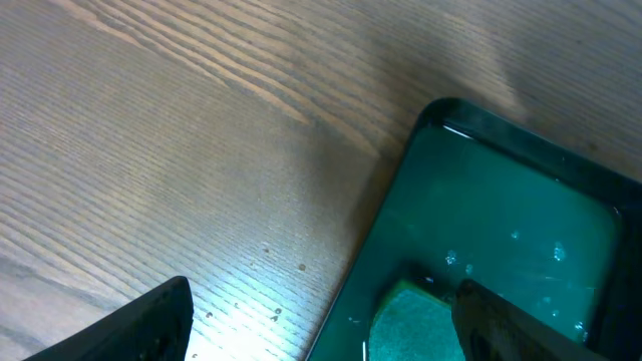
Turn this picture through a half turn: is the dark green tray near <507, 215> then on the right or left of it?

Left

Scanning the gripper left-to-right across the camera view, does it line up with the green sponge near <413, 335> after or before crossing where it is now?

After

